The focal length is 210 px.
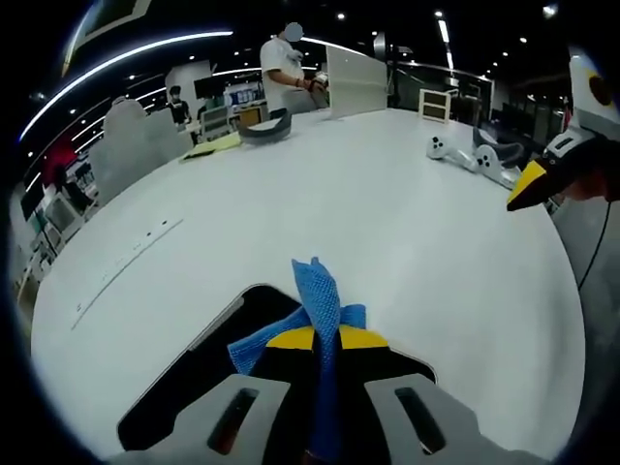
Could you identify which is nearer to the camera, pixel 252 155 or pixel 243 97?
pixel 252 155

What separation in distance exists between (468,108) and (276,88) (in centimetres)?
443.4

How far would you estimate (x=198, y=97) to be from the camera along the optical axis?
2436mm

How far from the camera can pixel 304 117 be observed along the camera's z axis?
2.990 feet

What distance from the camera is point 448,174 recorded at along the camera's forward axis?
31.8cm

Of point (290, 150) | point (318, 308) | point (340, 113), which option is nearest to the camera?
point (318, 308)

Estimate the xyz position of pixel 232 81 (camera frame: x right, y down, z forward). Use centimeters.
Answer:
(-235.9, -414.8, 391.3)

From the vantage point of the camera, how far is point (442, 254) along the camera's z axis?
17.7cm

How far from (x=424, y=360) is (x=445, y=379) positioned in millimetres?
22

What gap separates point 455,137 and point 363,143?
45.9 centimetres

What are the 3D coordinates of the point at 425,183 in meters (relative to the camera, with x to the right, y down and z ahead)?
(0.167, -0.086, 0.289)

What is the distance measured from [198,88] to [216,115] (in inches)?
43.98

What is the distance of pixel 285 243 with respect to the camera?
206 mm

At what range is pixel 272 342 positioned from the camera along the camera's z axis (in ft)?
0.276

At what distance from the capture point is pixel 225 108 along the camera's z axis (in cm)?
224.4

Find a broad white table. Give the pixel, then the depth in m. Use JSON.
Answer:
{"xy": [387, 213], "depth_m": 0.233}

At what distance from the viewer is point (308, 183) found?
0.306 m

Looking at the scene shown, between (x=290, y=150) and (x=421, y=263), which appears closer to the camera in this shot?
(x=421, y=263)
